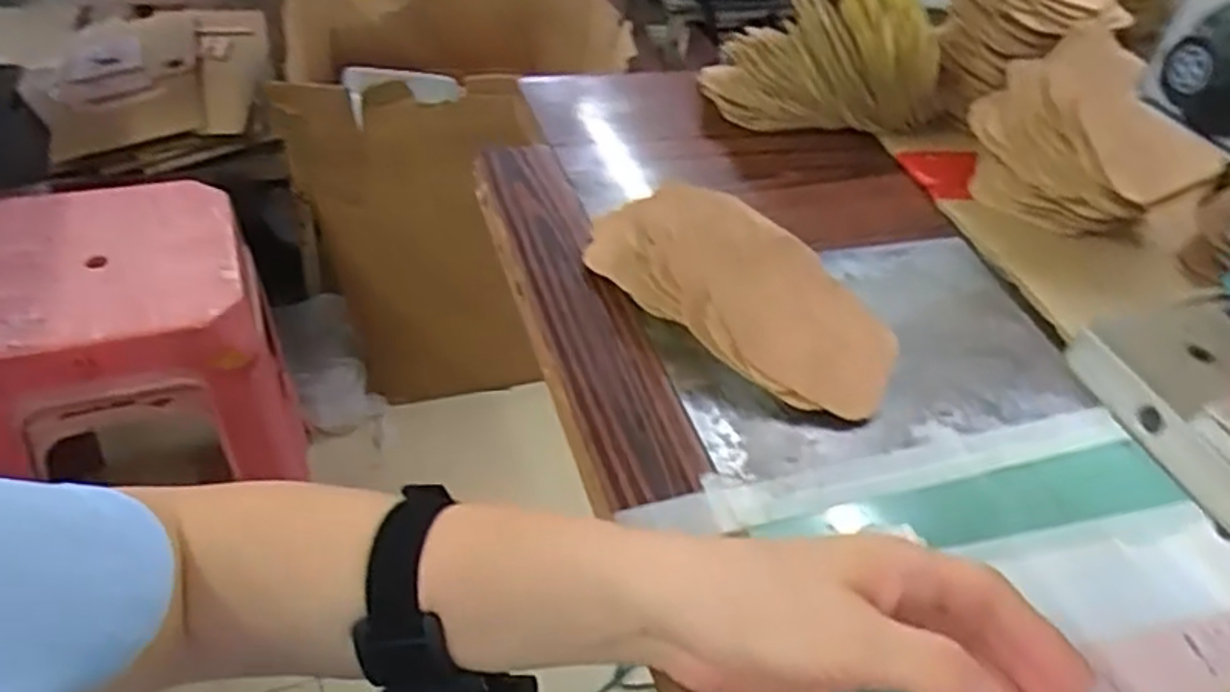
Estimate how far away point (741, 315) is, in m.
0.476
